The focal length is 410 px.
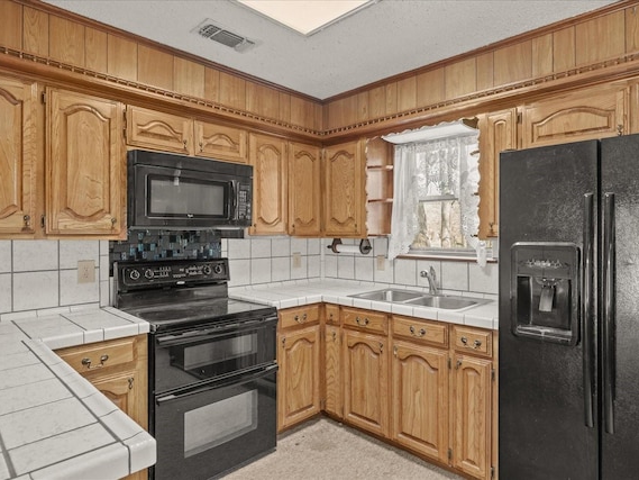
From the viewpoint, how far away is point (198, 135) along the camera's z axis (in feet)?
8.38

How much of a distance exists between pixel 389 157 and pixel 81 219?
2.05 metres

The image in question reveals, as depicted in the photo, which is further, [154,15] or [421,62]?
[421,62]

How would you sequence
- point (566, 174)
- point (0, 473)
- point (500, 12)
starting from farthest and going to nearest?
point (500, 12), point (566, 174), point (0, 473)

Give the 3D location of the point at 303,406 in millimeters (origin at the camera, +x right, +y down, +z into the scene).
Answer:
(-103, 1108, 2754)

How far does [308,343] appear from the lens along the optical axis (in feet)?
9.06

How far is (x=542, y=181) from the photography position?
5.59 feet

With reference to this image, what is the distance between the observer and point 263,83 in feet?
9.45

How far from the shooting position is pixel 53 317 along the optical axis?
2.16m

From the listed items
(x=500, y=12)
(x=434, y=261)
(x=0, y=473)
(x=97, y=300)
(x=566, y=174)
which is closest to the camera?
(x=0, y=473)

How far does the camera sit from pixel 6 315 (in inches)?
82.5

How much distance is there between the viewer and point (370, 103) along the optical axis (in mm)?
2954

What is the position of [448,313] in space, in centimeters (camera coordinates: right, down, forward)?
(69, 39, 218)

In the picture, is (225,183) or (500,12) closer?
(500,12)

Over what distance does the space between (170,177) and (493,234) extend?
1.81 meters

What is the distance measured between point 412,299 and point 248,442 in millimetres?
1367

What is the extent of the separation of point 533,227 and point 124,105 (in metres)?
2.15

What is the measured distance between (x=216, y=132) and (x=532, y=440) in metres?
2.38

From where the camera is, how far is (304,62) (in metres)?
2.57

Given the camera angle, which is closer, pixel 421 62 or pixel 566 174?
pixel 566 174

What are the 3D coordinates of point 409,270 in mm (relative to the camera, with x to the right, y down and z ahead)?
(665, 224, 3028)

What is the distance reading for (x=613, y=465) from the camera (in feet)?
5.04

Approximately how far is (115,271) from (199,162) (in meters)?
0.78
